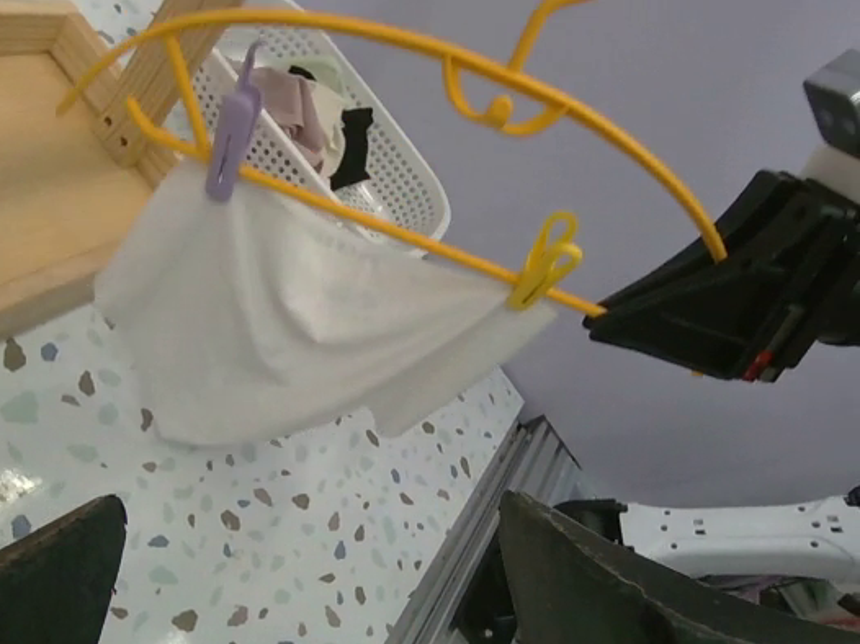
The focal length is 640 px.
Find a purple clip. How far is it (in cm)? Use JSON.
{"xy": [241, 107], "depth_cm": 29.5}
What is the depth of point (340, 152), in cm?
73.3
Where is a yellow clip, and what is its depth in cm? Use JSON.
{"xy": [556, 257], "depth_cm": 32.1}
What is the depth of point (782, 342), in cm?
33.7
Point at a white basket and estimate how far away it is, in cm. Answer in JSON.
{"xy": [404, 193], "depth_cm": 84.4}
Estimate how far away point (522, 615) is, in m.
0.130
